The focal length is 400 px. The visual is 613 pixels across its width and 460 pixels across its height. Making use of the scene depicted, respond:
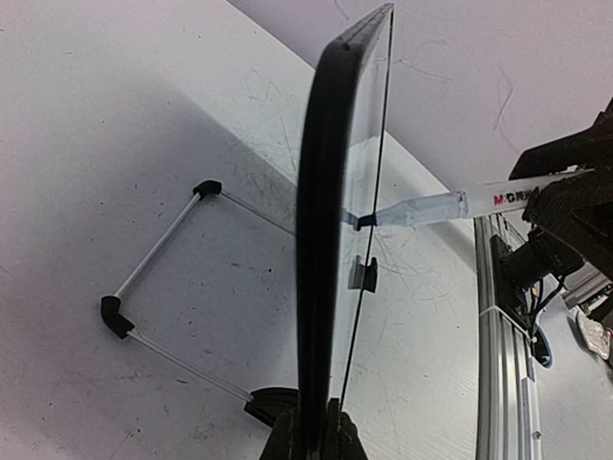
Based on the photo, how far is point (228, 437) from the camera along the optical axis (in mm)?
204

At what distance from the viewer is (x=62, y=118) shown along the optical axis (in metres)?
0.270

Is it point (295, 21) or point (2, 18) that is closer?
point (2, 18)

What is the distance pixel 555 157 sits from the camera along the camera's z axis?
0.127 m

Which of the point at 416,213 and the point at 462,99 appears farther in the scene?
the point at 462,99

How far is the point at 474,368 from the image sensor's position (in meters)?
0.399

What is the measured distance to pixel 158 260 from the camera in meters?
0.252

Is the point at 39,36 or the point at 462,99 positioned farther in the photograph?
the point at 462,99

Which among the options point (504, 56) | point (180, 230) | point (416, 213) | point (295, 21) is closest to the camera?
point (416, 213)

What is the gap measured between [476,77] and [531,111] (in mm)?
117

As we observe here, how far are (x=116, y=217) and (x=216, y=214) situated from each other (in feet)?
0.278

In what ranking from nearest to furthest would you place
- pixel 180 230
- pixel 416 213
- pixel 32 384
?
pixel 416 213, pixel 32 384, pixel 180 230

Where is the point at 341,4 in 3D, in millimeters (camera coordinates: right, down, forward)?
(62, -412, 645)

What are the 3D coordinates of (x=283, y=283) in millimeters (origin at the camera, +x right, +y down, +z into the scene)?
(-18, 42, 310)

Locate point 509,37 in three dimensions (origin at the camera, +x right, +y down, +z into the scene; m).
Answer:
(0.347, -0.329, 0.566)

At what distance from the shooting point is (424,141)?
0.702 meters

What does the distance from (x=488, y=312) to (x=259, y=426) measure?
0.381 m

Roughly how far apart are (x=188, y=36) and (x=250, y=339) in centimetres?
42.2

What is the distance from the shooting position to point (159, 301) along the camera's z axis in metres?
0.234

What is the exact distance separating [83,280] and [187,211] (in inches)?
4.12

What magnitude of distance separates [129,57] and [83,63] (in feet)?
0.202

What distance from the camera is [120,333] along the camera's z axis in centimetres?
20.3

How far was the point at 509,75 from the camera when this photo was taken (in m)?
0.594
